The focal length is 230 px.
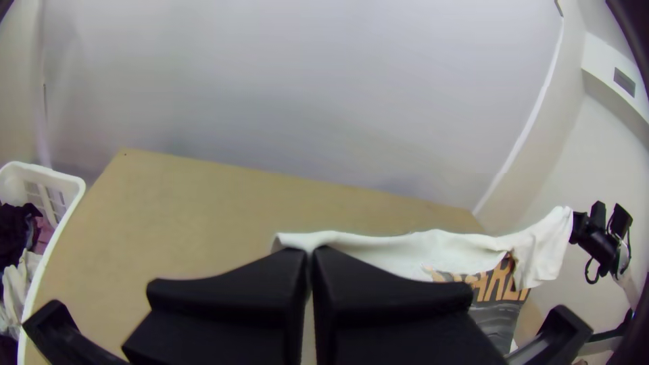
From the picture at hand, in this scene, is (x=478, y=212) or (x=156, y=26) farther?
(x=478, y=212)

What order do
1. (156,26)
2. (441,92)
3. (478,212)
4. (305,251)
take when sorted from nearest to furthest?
(305,251)
(156,26)
(441,92)
(478,212)

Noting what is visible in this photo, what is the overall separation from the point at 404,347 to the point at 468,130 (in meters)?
0.88

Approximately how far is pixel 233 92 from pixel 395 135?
45.8 cm

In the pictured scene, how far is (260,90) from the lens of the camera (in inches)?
19.65

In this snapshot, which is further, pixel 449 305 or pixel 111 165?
pixel 111 165

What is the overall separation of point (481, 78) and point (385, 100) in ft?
1.25

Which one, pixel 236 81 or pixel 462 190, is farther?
pixel 462 190

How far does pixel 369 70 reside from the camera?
20.14 inches

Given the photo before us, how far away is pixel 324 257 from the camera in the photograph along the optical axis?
0.08 meters

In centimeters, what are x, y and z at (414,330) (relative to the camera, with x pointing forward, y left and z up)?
(3.6, -2.1, -2.9)

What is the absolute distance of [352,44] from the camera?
462 millimetres

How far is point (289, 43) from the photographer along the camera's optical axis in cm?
44.0

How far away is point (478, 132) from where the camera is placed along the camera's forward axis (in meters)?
0.69

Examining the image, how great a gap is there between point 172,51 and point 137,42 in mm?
98

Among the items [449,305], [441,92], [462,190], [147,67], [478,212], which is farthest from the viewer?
[478,212]

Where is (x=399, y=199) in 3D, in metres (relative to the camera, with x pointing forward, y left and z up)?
(0.662, -0.275, -0.038)

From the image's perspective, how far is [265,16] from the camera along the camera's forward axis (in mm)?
387

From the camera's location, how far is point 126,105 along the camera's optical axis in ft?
1.37

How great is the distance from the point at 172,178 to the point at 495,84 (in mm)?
1007

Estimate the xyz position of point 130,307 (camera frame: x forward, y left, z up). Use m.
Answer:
(0.202, 0.225, -0.153)

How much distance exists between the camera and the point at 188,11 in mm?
333

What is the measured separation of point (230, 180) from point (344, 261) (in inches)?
17.62
